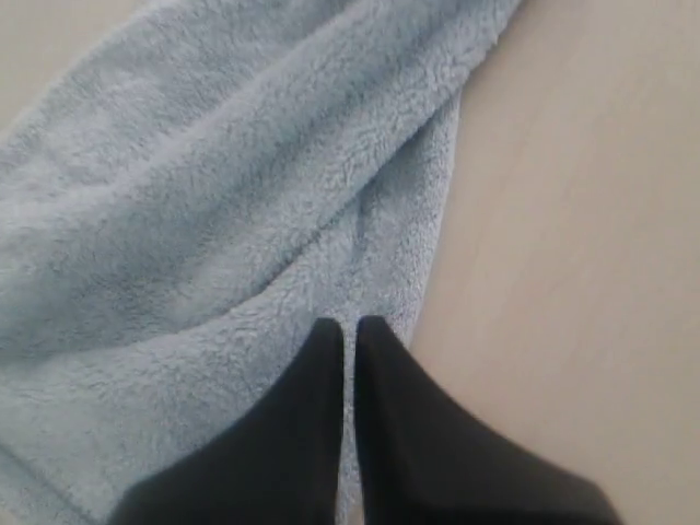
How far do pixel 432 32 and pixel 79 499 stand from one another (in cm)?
22.4

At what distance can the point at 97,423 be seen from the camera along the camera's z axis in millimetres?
213

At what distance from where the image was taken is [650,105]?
0.194 m

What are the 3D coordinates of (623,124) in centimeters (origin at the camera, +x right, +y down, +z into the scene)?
(9.9, -4.1, 19.6)

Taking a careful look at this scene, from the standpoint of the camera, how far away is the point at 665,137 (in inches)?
7.51

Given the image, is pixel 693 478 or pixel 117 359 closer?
pixel 693 478

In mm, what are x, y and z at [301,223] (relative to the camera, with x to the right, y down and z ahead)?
(-18, -6, 210)

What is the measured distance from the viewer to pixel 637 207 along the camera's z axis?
0.191 metres

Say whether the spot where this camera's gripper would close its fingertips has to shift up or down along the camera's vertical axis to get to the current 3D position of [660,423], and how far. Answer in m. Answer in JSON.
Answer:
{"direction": "down", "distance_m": 0.028}

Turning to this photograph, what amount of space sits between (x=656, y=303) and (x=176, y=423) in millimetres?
178

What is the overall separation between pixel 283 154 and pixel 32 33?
0.175 metres

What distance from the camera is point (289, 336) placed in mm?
203

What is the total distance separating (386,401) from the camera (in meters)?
0.080

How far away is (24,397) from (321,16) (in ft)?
0.656

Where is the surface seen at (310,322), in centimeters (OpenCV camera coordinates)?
(-1.4, 3.2, 20.4)

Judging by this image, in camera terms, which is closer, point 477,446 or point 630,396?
point 477,446

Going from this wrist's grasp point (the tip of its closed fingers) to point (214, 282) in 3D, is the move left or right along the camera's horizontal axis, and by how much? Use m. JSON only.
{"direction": "left", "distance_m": 0.056}

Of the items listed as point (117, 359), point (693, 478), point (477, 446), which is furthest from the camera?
point (117, 359)

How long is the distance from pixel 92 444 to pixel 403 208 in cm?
15.3

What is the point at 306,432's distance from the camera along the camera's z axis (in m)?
0.071

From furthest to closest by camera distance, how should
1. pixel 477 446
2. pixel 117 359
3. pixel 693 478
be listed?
pixel 117 359, pixel 693 478, pixel 477 446

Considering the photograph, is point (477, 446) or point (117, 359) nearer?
point (477, 446)

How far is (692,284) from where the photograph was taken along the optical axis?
18.1 centimetres

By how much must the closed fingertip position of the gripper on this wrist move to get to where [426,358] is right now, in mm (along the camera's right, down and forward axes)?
(27, 13, 79)

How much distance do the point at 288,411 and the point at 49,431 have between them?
0.185 m

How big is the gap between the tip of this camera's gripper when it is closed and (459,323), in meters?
0.089

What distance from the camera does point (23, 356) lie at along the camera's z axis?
0.768ft
